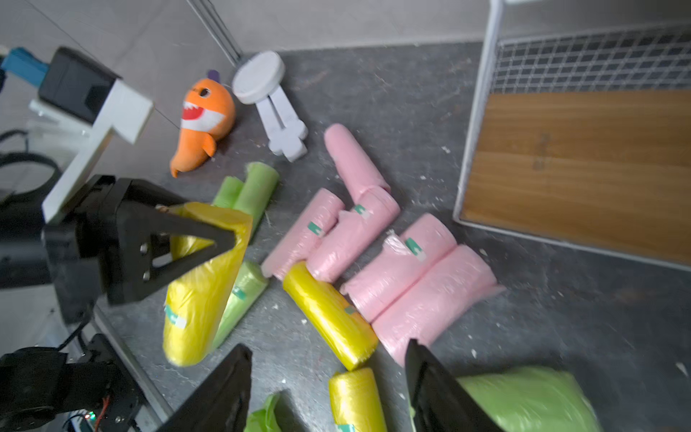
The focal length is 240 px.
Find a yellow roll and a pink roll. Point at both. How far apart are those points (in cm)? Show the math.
Yellow roll: at (344, 329), depth ≈ 26.7 cm
Pink roll: at (365, 221), depth ≈ 30.7 cm
Gap in the image plane ≈ 11.4 cm
Depth gap = 30.7 − 26.7 = 4.0 cm
Total distance = √(gap in the image plane² + depth gap²) = √(11.4² + 4.0²) = 12.1 cm
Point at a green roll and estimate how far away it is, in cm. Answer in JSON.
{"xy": [250, 282], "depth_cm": 34.2}
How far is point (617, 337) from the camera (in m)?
0.221
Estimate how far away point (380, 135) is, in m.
0.411
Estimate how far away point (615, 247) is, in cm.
23.8
